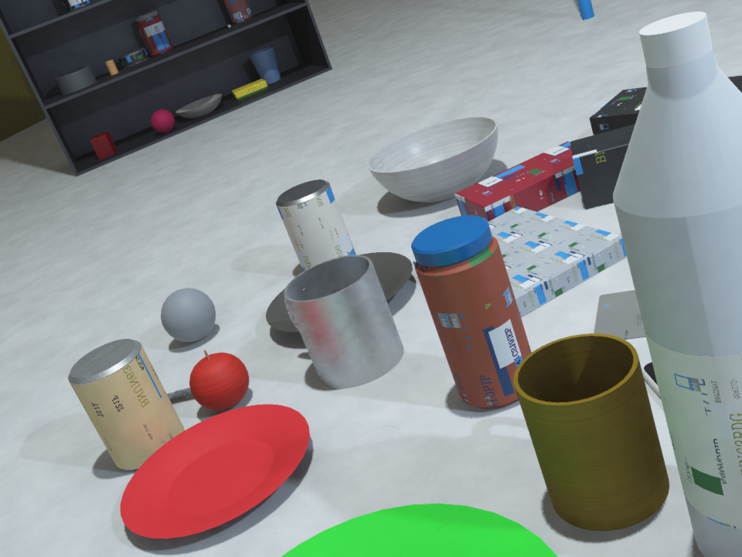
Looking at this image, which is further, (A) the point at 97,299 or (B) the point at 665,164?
(A) the point at 97,299

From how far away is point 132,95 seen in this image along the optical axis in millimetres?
2649

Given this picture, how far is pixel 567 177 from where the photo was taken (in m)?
1.074

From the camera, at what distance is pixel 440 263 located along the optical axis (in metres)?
0.671

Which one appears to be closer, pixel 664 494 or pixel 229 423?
pixel 664 494

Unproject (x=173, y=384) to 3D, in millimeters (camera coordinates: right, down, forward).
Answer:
(-225, 120, 982)

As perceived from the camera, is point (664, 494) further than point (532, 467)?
No

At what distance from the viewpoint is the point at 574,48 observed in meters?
1.773

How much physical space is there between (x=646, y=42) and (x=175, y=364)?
2.482 ft

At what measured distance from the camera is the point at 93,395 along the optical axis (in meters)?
0.797

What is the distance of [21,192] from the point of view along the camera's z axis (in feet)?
8.094

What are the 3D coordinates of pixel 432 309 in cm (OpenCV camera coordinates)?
(5.0, 2.6, 70.3)

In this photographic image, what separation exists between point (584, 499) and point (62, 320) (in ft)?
3.213

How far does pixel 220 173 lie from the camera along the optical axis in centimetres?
183.7

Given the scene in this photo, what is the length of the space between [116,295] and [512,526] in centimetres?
92.1

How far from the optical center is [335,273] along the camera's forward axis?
885mm

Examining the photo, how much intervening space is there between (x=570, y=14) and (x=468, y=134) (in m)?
0.970
